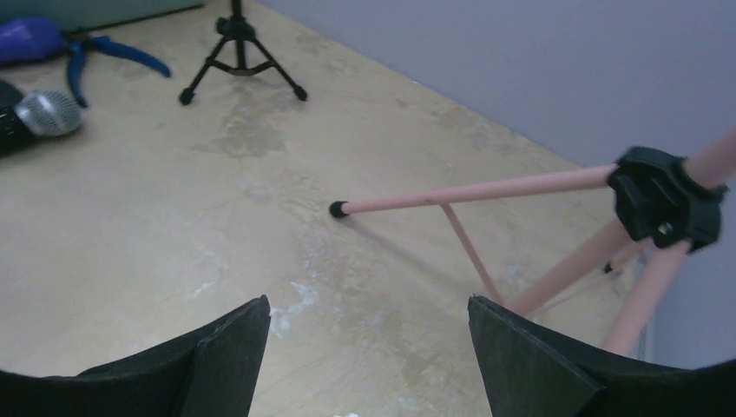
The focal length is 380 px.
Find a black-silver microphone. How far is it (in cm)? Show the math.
Position in the image: (44, 116)
Edge pixels: (28, 95), (42, 136)
Size in pixels = sqrt((42 - 28)^2 + (136 - 95)^2) = 43 px
Physical size: about 4.3 cm
Distance = focal length * physical size / size in pixels = 380 * 4.3 / 43 = 38.0 cm
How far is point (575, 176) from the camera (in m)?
0.23
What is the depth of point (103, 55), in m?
0.53
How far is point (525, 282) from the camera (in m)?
0.45
